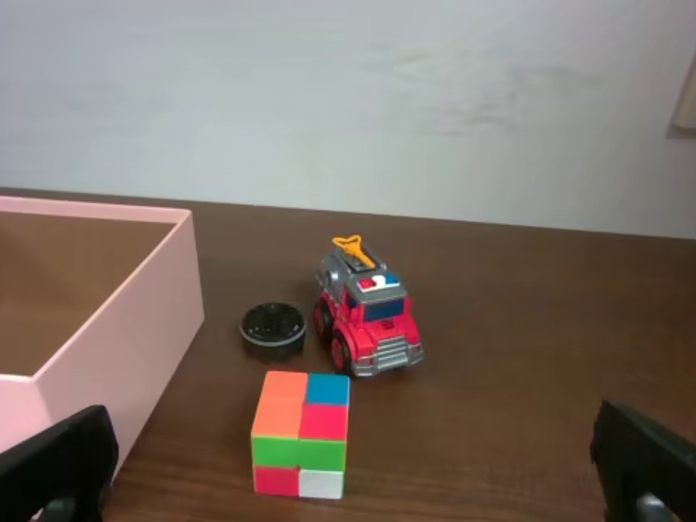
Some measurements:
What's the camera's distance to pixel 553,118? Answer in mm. 561 mm from the camera.
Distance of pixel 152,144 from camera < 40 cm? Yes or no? No
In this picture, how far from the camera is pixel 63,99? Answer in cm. Its depth is about 59.3 cm.
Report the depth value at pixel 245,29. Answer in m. I'd estimate 0.539 m.
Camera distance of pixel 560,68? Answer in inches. Approximately 21.0 in.
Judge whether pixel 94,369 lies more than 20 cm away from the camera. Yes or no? Yes
